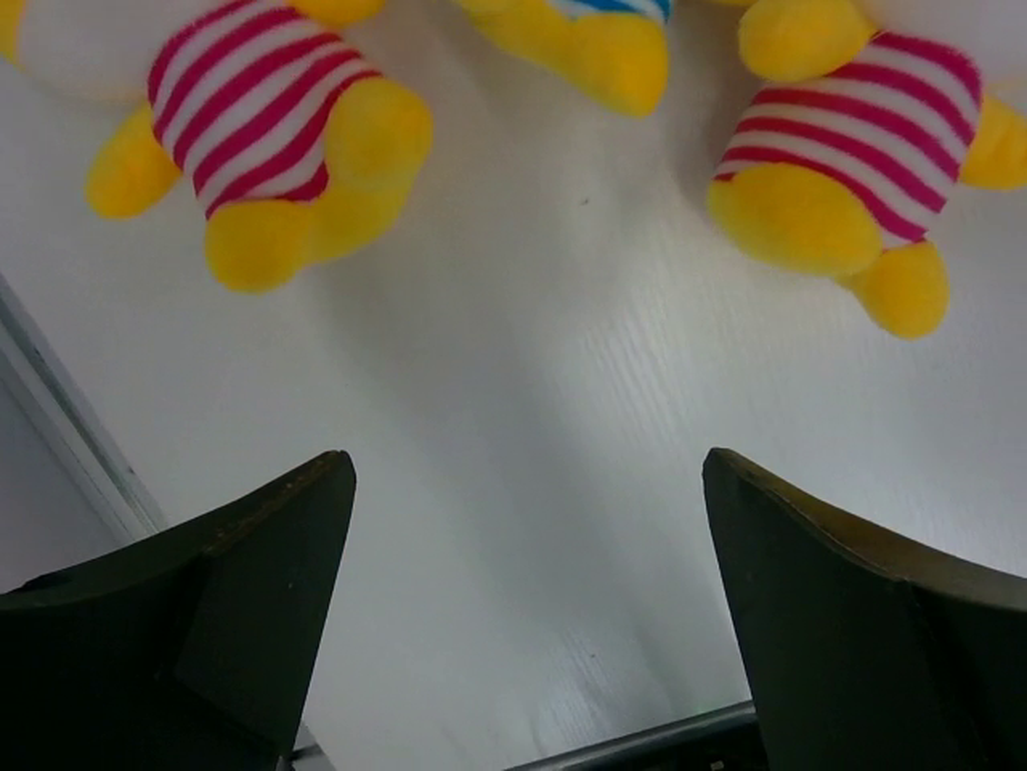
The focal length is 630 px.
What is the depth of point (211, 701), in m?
0.09
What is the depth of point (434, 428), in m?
0.31
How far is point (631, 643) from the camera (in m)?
0.35
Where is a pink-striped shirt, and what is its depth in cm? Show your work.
Pixel: (886, 124)
Edges: (766, 87), (962, 164)
Apparent size = √((962 − 766)² + (164 − 87)²) = 211 px
True size ≈ 7.1 cm
Depth = focal length × true size / apparent size = 630 × 7.1 / 211 = 21.2 cm
